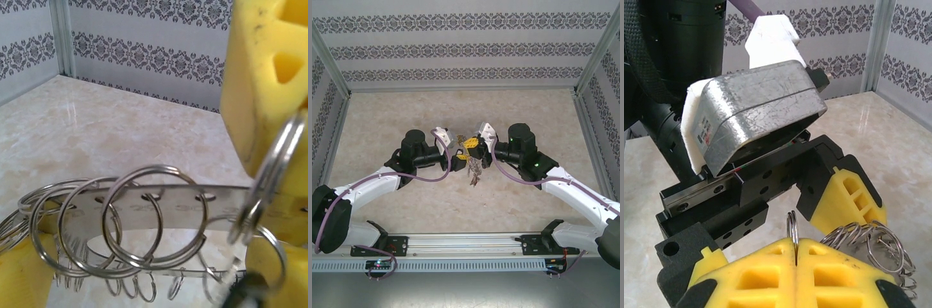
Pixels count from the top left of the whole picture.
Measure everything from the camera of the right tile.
**How far off is the point at (891, 220) from the point at (730, 11) (cm)?**
About 56.7 cm

**closest to cam between the point at (750, 89) and the point at (928, 95)?**
The point at (750, 89)

**From this vantage point, how far off is the point at (730, 11) (cm)?**
About 59.5 cm

**Tell me how far it is between the point at (750, 89) and the point at (882, 147). (Unit: cm)**
About 54.1 cm

**Is the point at (707, 84) nearer than 20 cm to the camera or not? Return a boolean.**
True

**How far does the camera sit from the point at (891, 220) (cm)?**
About 41.1 cm

